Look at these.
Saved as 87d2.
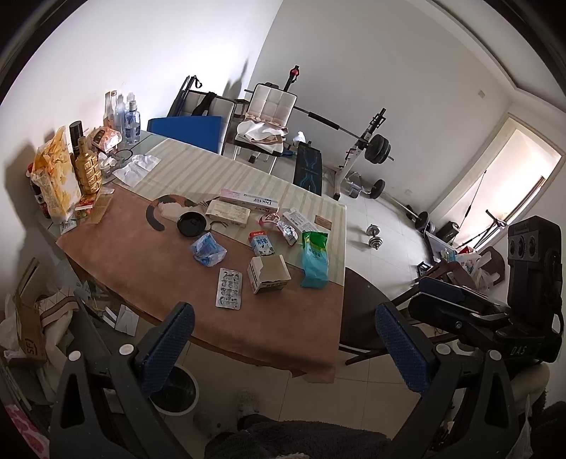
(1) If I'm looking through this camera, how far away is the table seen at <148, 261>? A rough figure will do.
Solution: about 51 centimetres
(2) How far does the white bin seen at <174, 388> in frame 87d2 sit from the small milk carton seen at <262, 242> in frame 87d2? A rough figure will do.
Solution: about 85 centimetres
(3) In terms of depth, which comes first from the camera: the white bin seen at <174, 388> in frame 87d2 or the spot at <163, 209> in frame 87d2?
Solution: the spot at <163, 209> in frame 87d2
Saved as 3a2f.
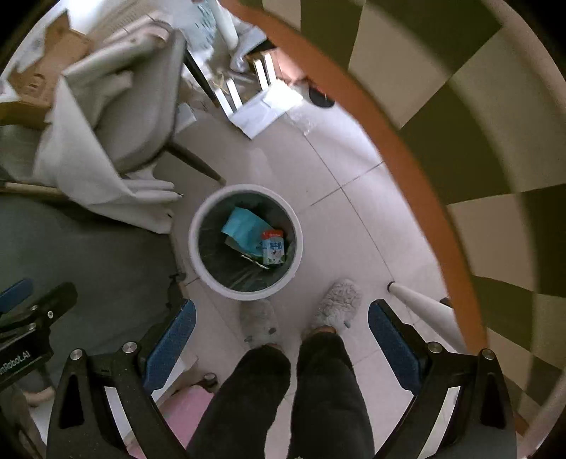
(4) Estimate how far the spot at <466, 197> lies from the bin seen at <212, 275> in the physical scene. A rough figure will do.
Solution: about 48 centimetres
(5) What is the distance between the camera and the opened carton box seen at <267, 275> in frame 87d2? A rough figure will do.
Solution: about 54 centimetres
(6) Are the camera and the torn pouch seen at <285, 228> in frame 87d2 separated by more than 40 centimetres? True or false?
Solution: true
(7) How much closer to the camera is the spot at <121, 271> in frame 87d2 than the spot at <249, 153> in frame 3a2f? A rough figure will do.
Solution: 26 centimetres
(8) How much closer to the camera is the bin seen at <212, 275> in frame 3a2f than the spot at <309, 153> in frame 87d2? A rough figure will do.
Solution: 183 centimetres
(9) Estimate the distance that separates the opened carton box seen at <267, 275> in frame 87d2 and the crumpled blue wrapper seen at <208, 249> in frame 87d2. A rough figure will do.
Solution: about 19 centimetres
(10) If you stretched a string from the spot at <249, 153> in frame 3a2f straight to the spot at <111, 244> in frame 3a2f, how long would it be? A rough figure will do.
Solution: about 53 centimetres
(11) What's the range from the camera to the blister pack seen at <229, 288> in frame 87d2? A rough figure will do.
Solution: about 55 centimetres
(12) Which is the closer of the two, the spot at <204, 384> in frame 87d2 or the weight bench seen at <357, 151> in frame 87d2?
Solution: the spot at <204, 384> in frame 87d2
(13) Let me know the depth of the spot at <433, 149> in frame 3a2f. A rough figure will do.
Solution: about 12 centimetres
